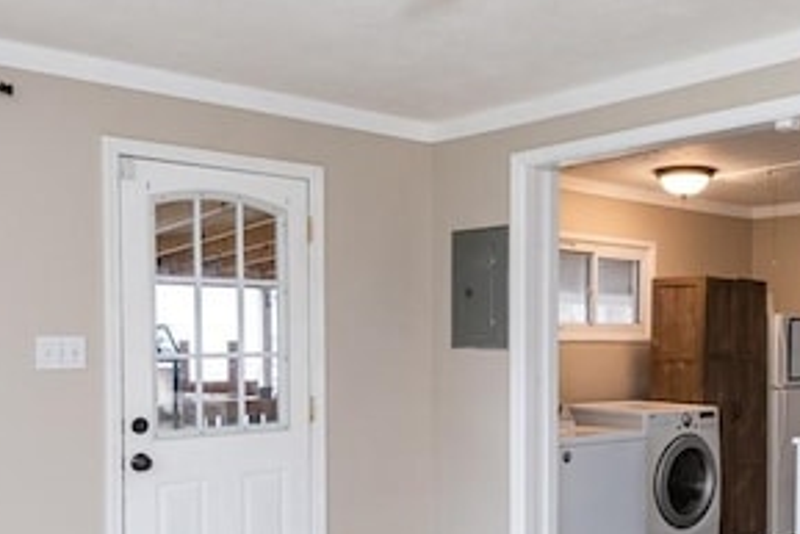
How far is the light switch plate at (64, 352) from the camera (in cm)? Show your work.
Edges: (34, 352), (87, 352)
Actual span ≈ 19.6 cm
Span in pixels = 87 - 34 = 53 px
Focal length ≈ 960 px
Depth = focal length · actual span / span in pixels = 960 · 19.6 / 53 = 355.0 cm
